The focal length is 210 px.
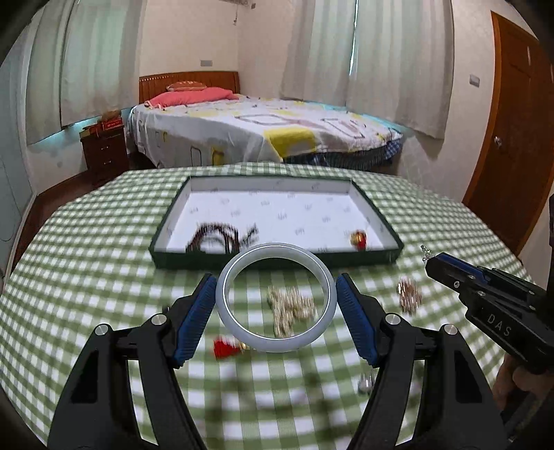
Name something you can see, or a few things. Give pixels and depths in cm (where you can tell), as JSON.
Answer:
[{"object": "red knot charm", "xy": [225, 348], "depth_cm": 16.3}, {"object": "nightstand", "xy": [104, 145], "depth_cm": 136.7}, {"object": "small red-and-gold charm", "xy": [358, 239], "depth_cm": 29.8}, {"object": "pale jade bangle", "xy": [242, 332]}, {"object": "dark green tray", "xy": [276, 263], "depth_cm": 24.4}, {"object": "wooden door", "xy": [512, 145]}]

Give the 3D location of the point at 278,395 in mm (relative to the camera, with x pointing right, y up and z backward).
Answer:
(1, -144, -136)

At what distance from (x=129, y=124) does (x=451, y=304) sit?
2.539m

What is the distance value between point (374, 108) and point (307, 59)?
0.831m

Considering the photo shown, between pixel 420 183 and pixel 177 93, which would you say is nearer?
pixel 420 183

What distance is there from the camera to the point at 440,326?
7.26 inches

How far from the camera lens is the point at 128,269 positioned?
225 mm

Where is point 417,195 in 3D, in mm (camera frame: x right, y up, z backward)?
(385, 79, -495)

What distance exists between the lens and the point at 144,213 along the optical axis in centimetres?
32.6

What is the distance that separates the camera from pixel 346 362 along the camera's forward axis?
0.534 feet

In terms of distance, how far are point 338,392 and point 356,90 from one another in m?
1.962

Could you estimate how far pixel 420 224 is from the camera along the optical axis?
37.3cm

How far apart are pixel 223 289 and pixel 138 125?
1.961m

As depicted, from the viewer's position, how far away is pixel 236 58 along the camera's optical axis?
88.16 inches

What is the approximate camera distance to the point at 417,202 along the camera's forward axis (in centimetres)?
45.5

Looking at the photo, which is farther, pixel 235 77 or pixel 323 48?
pixel 235 77

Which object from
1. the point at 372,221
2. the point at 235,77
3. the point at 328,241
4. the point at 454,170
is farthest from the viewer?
the point at 235,77

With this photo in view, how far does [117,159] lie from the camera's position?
1.539 m
